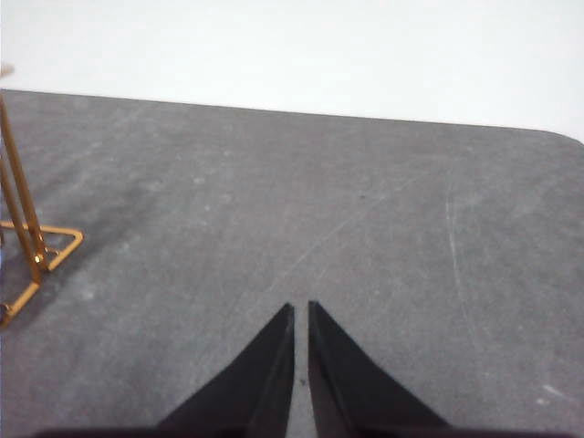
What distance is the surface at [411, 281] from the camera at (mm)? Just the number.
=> 342
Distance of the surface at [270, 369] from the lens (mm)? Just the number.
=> 84
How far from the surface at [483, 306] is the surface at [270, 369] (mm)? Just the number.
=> 284
